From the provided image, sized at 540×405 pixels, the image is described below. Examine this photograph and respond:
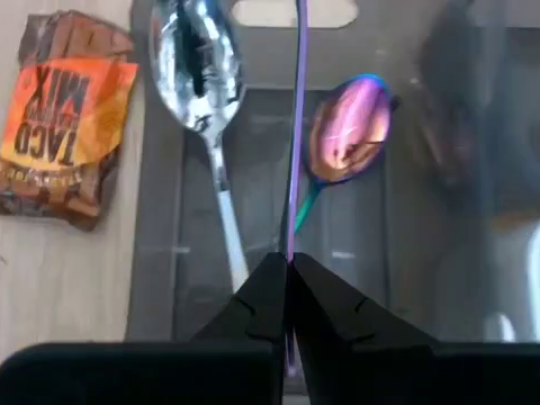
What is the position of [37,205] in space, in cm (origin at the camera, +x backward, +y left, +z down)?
(-19.7, 13.1, 0.2)

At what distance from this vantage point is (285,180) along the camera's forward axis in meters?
0.214

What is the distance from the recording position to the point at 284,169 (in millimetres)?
217

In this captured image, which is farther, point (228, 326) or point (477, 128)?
point (477, 128)

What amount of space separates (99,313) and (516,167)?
259mm

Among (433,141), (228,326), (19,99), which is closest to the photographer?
(228,326)

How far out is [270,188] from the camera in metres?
0.214

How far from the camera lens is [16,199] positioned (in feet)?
0.647

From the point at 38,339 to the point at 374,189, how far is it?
0.684 ft

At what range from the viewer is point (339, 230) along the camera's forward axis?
0.212 m

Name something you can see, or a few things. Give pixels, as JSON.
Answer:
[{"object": "thin purple utensil handle", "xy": [297, 135]}]

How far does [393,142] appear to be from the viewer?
0.736 ft

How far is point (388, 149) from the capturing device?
22.4 centimetres

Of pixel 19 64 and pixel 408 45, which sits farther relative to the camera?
pixel 408 45

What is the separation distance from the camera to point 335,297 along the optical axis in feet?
0.248

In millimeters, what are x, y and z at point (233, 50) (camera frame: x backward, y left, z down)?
(-161, 17, -68)

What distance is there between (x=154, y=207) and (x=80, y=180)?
0.142 ft

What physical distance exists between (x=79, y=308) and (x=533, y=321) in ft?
0.691
